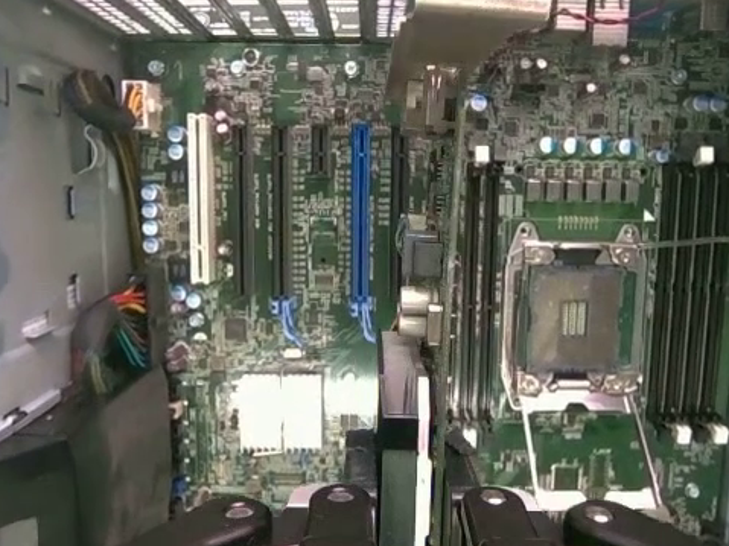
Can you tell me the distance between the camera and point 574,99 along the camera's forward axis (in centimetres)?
30.6

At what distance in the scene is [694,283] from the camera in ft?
1.032

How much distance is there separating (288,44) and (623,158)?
0.184 metres

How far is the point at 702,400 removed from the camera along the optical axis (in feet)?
1.063

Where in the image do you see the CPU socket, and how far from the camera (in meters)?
(573, 309), 0.321 meters

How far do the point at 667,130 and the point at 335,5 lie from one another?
0.608 ft

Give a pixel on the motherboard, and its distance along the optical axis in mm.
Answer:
[289,349], 323 mm

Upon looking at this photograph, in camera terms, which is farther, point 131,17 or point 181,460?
point 181,460

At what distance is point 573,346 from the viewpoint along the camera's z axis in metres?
0.322

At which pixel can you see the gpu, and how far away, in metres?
[405,415], 0.129 metres

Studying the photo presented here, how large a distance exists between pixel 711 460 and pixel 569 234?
0.153m

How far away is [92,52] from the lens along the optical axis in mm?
273

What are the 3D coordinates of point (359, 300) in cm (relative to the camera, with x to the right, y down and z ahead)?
(-0.2, 1.4, 31.1)

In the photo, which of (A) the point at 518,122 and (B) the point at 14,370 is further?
(A) the point at 518,122

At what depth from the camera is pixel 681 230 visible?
1.019 feet

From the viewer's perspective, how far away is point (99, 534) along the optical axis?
0.768 feet

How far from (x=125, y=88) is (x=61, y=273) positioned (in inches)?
3.67

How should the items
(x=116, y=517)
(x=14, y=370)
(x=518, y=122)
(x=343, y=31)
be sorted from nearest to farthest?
(x=14, y=370) → (x=116, y=517) → (x=343, y=31) → (x=518, y=122)

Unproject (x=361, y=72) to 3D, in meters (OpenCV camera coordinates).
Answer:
(-0.001, -0.103, 0.306)

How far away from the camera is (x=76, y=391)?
25.6cm
